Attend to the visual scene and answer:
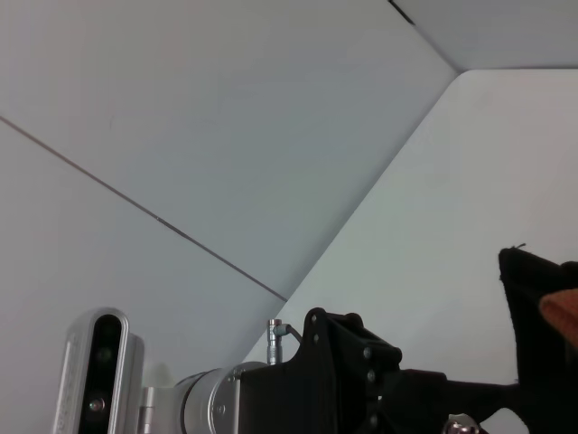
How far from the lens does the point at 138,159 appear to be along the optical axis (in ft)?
2.134

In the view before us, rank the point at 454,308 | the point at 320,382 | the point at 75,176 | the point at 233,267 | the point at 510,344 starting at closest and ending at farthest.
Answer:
1. the point at 320,382
2. the point at 510,344
3. the point at 454,308
4. the point at 75,176
5. the point at 233,267

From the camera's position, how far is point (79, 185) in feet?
2.083

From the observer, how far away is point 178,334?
73.0 cm

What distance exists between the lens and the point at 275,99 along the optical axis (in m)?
0.692

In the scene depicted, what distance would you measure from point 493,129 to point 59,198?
1.687ft

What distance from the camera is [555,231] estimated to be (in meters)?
0.496

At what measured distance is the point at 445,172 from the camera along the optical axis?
2.234ft

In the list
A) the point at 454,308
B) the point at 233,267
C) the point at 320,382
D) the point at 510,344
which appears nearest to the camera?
the point at 320,382

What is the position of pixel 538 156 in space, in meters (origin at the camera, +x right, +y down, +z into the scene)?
(0.251, -0.063, 0.569)

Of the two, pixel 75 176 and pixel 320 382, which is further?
pixel 75 176

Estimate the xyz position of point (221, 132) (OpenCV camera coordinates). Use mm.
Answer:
(-91, -106, 678)

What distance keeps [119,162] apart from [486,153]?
42.8cm

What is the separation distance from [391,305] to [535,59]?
1.054 feet

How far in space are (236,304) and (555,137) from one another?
44.1cm

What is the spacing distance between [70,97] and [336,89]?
322 mm

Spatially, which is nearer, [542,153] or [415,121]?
[542,153]

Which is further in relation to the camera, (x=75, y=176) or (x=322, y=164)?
(x=322, y=164)

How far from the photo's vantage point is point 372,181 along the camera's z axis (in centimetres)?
77.4

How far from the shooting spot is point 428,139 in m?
0.757

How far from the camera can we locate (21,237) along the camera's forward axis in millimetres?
629

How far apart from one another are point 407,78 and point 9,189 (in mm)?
515

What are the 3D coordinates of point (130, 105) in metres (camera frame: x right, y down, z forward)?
(-0.189, -0.130, 0.632)
